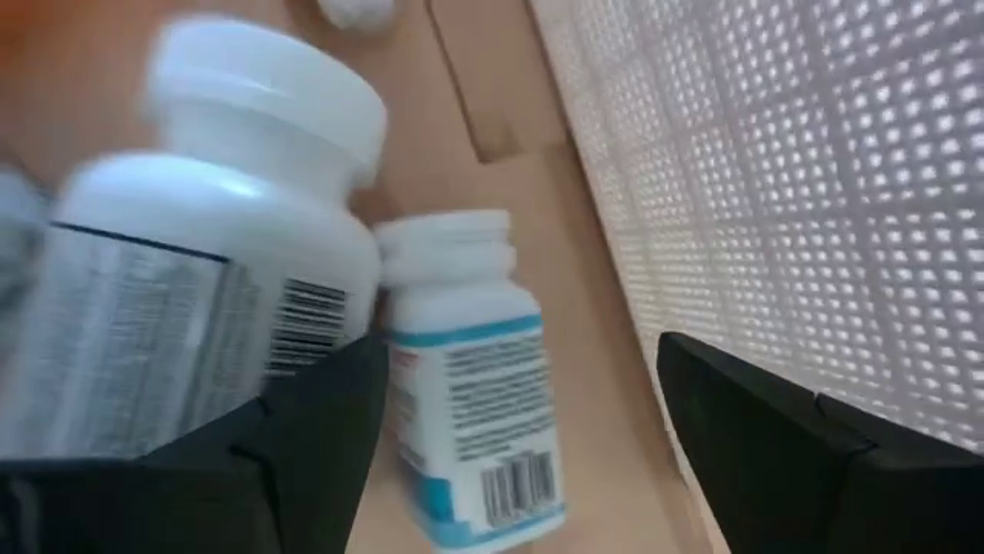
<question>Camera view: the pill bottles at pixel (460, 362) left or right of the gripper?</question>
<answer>That's left.</answer>
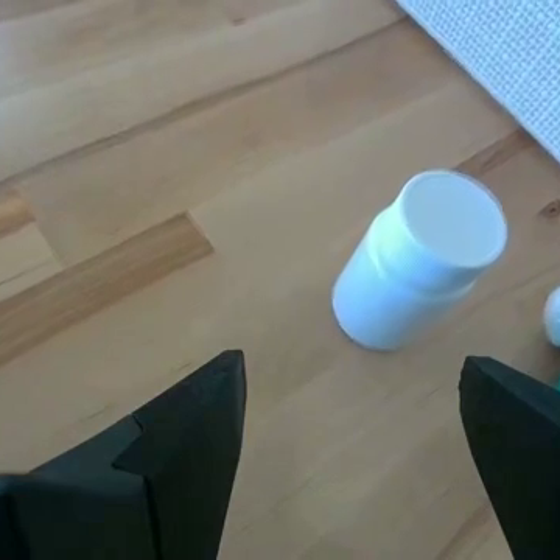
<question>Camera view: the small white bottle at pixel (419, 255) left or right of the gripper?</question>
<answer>That's right.</answer>
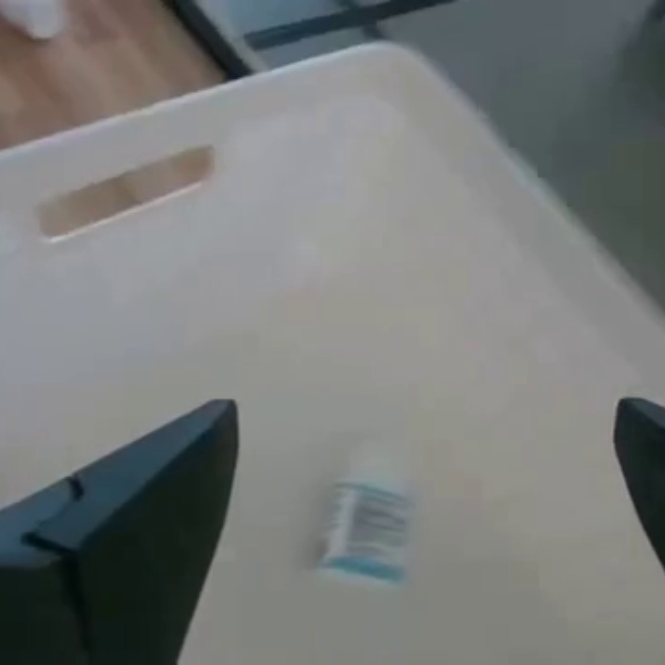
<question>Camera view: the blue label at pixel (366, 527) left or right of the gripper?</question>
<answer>That's left.</answer>
